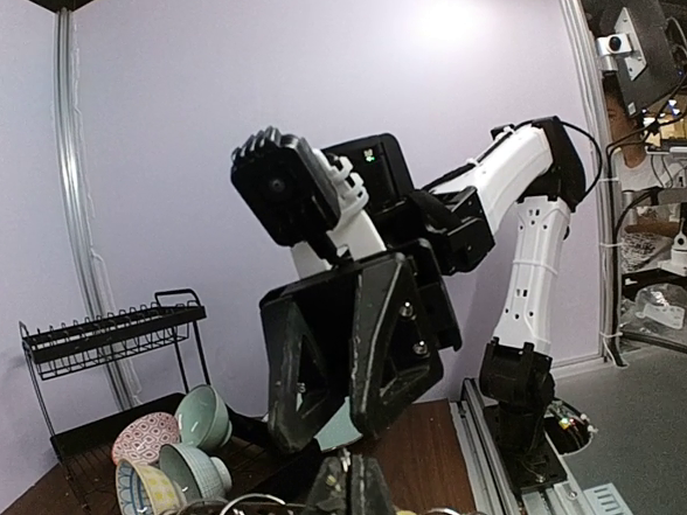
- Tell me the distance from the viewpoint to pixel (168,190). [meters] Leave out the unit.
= 0.694
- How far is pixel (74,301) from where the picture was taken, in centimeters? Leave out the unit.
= 68.9
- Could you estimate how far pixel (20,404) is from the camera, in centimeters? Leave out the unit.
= 48.8
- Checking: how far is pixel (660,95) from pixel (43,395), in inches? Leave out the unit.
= 46.4
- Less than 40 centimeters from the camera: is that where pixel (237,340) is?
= No.
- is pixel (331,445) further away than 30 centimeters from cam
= Yes.
